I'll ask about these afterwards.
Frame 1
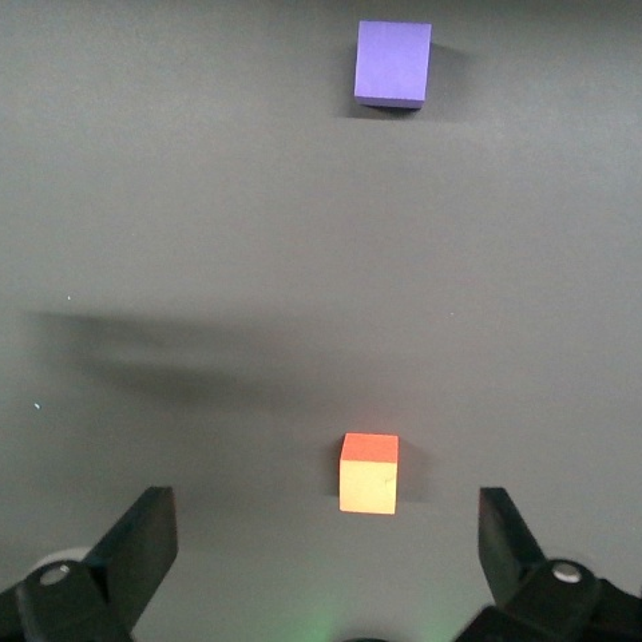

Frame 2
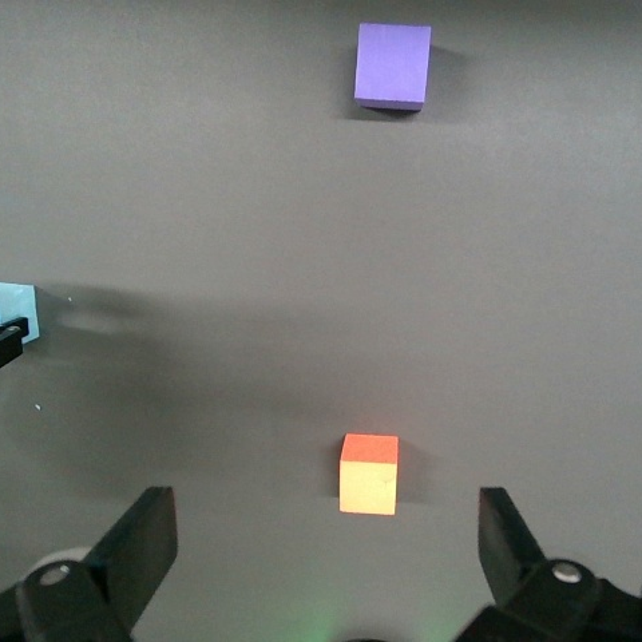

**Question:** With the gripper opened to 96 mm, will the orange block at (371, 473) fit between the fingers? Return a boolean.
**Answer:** true

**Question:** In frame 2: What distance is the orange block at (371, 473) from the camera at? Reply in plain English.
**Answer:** Its depth is about 541 mm.

